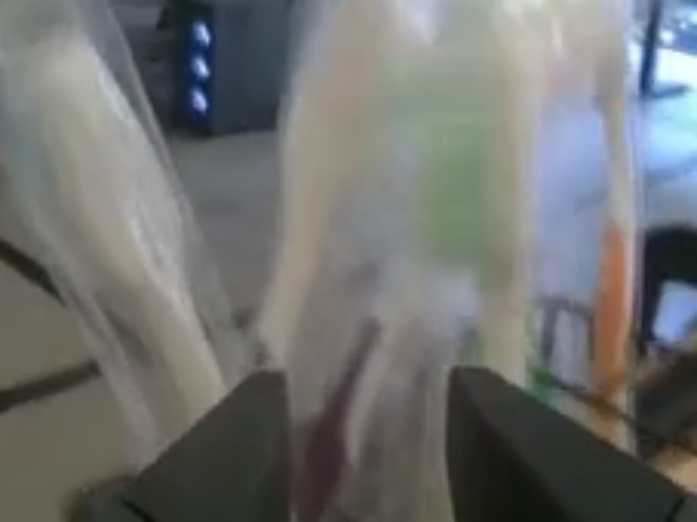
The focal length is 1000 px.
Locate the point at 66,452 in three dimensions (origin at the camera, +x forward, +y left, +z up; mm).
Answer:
(1724, 495, -334)

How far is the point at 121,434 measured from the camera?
1788 mm

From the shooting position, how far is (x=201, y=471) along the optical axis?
0.257ft

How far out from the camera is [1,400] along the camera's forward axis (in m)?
1.859

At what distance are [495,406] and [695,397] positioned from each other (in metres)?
0.347

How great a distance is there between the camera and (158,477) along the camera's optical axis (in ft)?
0.253

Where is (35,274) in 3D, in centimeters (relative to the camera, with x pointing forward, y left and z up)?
(236.3, 75.8, -3.3)

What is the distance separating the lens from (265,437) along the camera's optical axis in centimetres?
8.6

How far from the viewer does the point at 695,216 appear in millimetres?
3088

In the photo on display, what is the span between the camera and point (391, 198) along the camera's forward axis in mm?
124

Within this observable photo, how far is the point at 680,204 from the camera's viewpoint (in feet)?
10.484

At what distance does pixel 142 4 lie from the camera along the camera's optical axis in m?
3.360

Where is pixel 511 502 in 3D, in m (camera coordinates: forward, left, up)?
(0.085, -0.013, -0.020)
